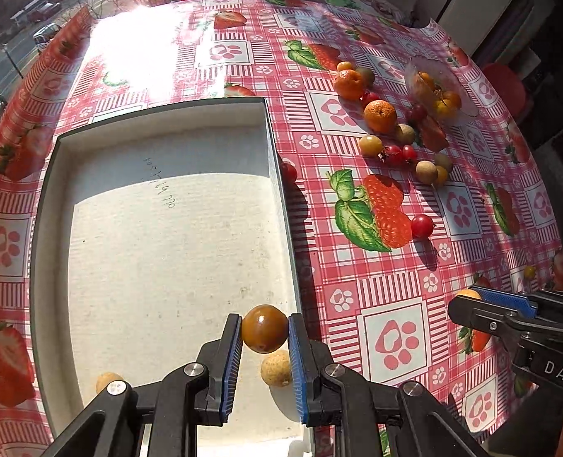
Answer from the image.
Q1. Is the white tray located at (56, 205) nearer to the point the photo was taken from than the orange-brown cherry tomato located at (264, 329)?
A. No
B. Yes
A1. A.

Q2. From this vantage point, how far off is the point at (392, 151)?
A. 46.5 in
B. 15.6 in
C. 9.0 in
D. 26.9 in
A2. C.

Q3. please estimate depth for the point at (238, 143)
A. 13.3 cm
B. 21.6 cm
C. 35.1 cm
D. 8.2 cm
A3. B.

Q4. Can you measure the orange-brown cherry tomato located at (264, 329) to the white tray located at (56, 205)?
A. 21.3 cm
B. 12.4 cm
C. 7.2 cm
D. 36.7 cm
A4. A.

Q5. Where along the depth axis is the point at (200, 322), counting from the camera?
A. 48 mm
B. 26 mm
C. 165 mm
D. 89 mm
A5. C.

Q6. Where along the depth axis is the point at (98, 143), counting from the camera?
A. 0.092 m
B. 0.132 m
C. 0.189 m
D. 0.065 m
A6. C.

